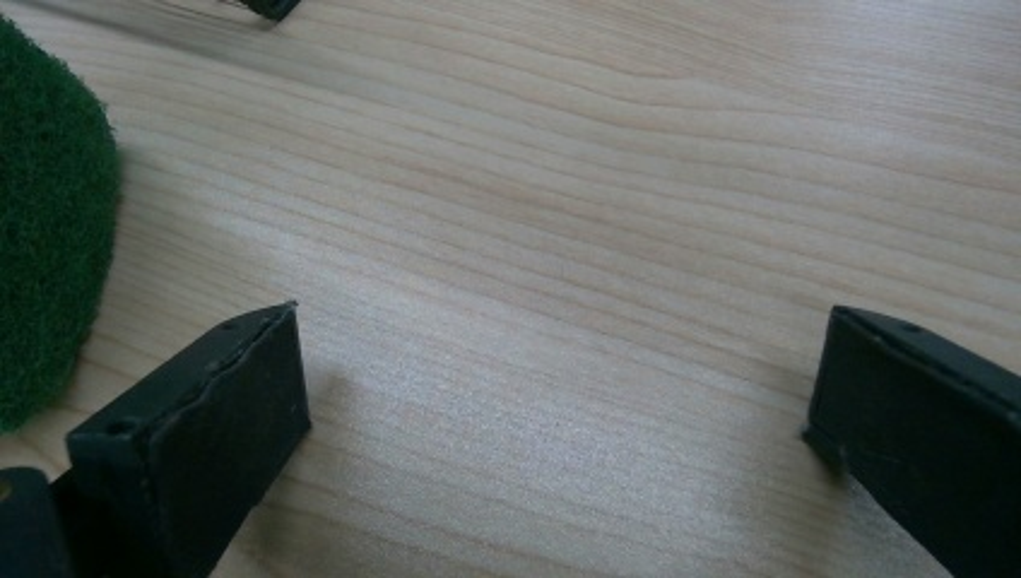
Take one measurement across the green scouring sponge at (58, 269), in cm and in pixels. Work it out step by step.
Physical span ≈ 6.6 cm
Endpoints: (58, 61), (58, 391)
Span in the image = 391 − 61 = 330 px
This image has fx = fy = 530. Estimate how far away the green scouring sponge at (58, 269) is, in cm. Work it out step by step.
Distance = focal length × physical span ÷ span in the image = 530 × 6.6 ÷ 330 = 10.6 cm
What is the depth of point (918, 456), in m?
0.065
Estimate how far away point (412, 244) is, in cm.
11.3
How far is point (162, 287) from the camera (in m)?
0.109
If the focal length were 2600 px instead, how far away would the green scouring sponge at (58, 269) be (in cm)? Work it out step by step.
Distance = focal length × physical span ÷ span in the image = 2600 × 6.6 ÷ 330 = 52.0 cm
